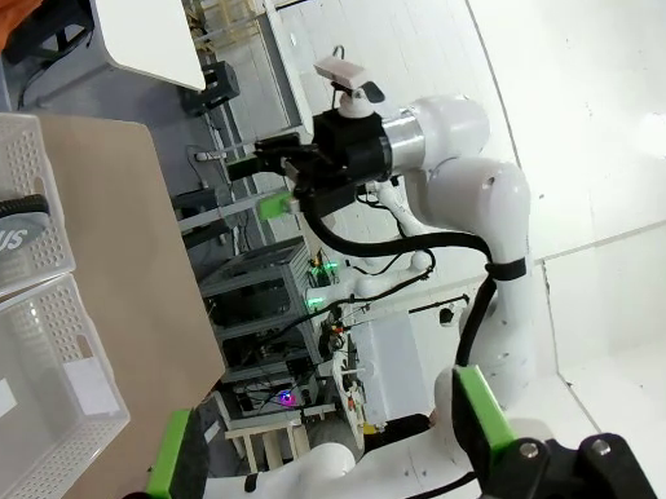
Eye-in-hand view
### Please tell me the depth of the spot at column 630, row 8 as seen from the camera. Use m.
3.56

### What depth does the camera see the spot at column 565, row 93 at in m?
3.90

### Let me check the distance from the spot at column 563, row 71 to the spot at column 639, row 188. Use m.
1.36

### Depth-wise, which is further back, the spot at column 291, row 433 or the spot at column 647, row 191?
spot at column 647, row 191

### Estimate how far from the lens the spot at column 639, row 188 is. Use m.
3.94

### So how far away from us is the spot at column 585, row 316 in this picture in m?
4.29

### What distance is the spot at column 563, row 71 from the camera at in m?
3.86

